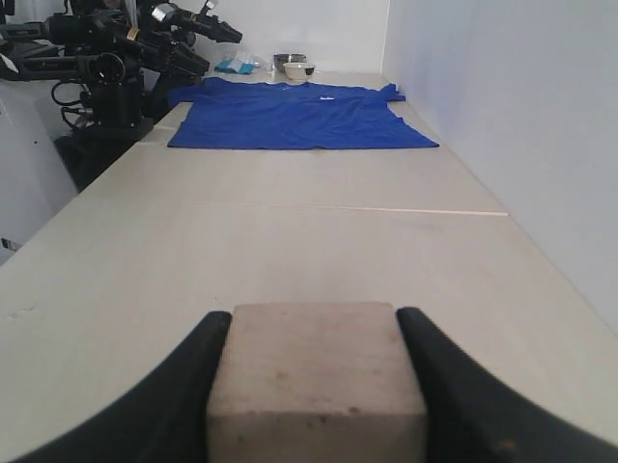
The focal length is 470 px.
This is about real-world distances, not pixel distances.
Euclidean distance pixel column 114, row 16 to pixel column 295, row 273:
767 millimetres
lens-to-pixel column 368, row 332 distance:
103 millimetres
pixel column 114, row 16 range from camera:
1026 millimetres
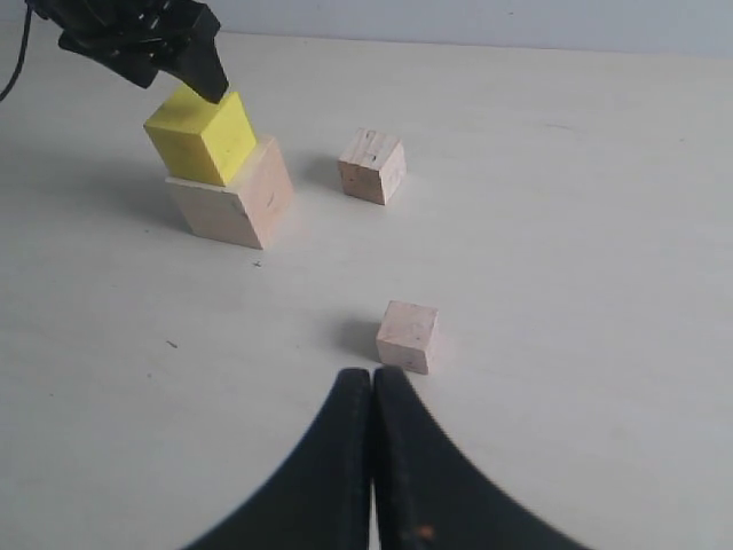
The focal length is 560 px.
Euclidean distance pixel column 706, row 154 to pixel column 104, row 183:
638 millimetres
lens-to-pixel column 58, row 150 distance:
707 millimetres
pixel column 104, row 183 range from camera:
656 millimetres
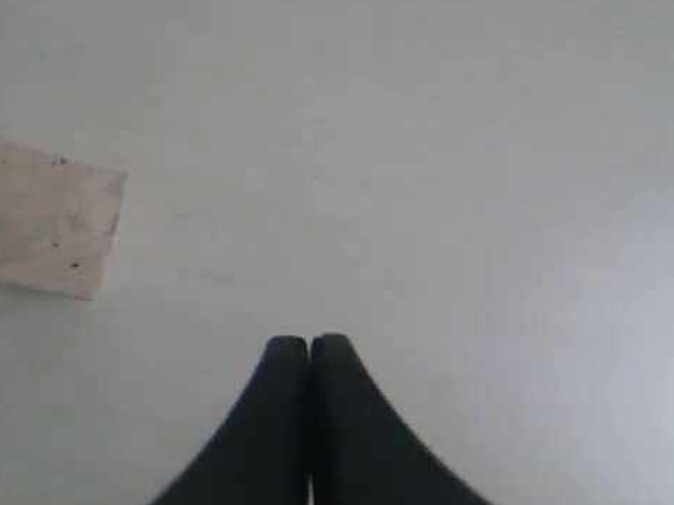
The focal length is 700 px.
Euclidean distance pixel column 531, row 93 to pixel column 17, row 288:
225 millimetres
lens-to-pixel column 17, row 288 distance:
230 millimetres
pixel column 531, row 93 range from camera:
314 millimetres
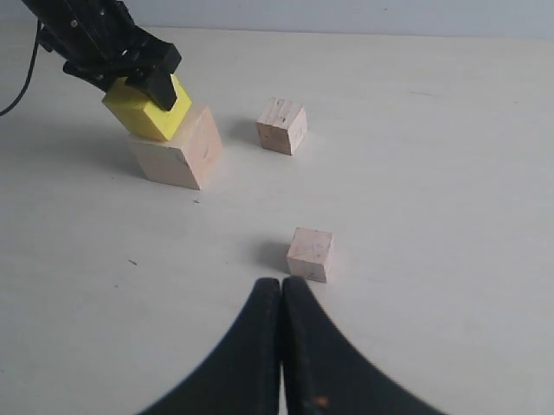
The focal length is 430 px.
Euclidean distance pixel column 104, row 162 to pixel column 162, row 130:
180 millimetres
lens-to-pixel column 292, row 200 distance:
524 millimetres
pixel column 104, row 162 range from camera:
621 millimetres
